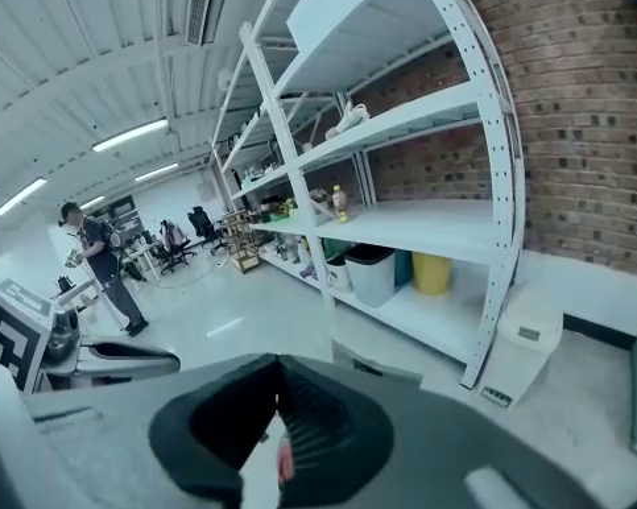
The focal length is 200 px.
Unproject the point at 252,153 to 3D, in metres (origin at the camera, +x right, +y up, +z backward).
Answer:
(-0.731, 1.181, -2.068)

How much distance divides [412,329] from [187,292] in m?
2.65

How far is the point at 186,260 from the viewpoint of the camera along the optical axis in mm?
4189

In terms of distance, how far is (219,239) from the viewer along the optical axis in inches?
170.47

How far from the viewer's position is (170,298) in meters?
2.25

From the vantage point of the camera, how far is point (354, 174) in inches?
61.82

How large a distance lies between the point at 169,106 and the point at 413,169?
349.3 cm

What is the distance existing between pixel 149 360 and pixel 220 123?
2378 mm

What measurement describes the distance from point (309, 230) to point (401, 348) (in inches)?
33.09

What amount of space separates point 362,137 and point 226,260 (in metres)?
3.26

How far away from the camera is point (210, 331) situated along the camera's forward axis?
4.678 feet

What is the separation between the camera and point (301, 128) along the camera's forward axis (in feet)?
5.61

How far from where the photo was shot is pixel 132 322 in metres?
1.59

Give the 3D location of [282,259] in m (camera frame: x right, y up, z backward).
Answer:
(-0.366, -0.048, -2.039)

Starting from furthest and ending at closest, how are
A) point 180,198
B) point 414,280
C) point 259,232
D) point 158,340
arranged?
point 180,198 → point 259,232 → point 158,340 → point 414,280

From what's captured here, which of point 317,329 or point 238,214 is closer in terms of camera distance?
point 317,329

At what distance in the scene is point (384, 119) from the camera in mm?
551

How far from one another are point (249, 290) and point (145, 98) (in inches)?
120.01

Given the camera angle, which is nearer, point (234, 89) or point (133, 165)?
point (234, 89)

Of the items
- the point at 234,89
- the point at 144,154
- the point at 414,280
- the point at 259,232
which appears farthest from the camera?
the point at 144,154

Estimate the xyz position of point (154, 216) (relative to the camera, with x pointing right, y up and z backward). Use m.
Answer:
(-4.552, 1.089, -4.386)

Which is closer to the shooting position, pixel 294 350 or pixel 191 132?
pixel 294 350

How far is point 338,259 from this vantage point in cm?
129.9
